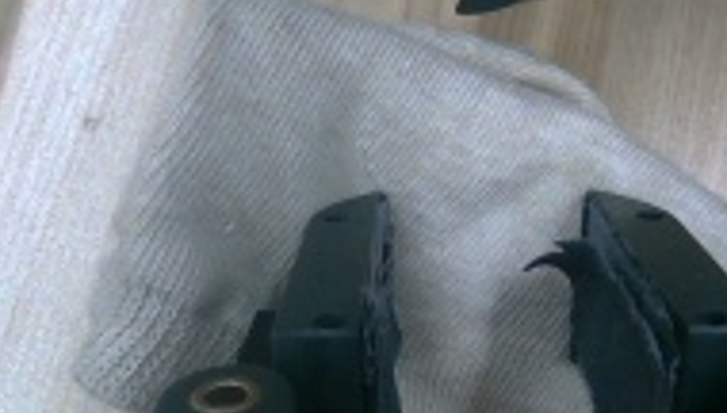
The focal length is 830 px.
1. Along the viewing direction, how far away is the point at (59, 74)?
13.8 centimetres
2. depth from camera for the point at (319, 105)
8.9 centimetres
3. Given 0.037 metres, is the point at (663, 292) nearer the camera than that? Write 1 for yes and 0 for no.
0
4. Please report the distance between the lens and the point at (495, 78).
9.3 centimetres
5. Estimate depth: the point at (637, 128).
13.2 centimetres
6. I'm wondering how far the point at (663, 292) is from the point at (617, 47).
7.6 centimetres
